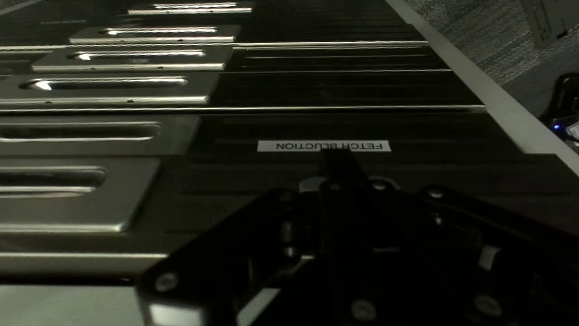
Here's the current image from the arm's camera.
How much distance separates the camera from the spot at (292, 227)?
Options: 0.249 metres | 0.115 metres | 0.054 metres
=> 0.115 metres
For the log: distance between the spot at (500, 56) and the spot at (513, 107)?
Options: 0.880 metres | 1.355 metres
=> 0.880 metres
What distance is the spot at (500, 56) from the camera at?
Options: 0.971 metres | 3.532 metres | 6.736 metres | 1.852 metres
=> 0.971 metres
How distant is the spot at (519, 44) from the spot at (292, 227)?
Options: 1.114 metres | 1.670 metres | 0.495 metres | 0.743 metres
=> 1.114 metres
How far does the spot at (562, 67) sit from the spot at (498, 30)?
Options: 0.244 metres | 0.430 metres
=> 0.244 metres
